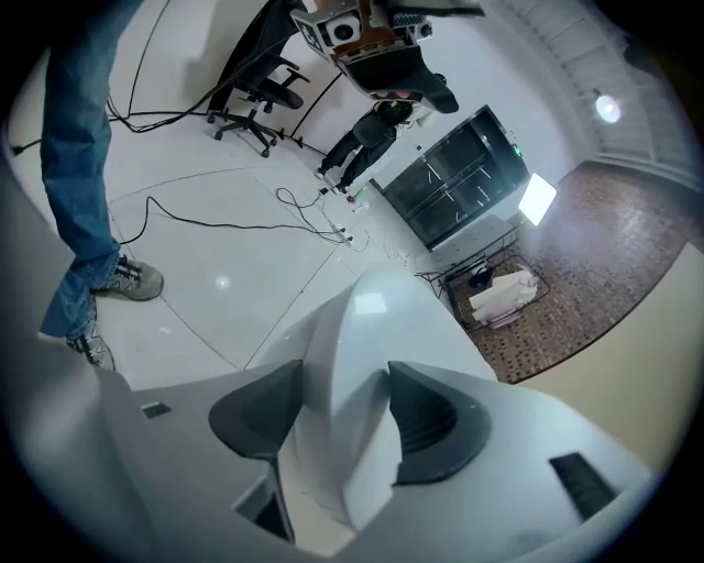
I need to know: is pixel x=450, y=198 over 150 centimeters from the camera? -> Yep
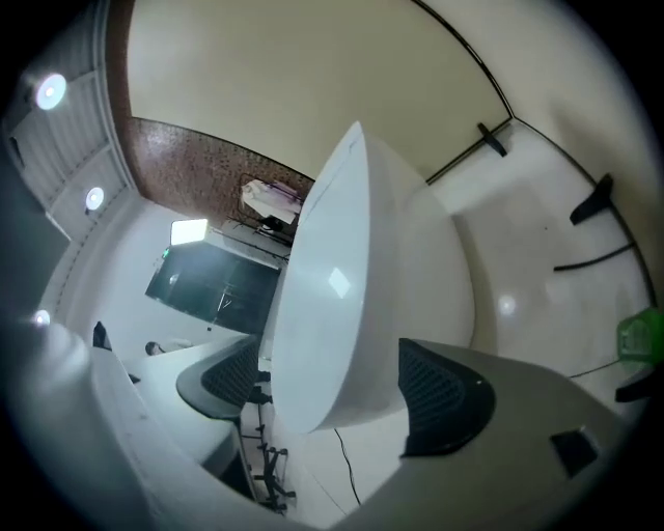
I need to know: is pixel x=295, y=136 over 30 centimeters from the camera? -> Yep
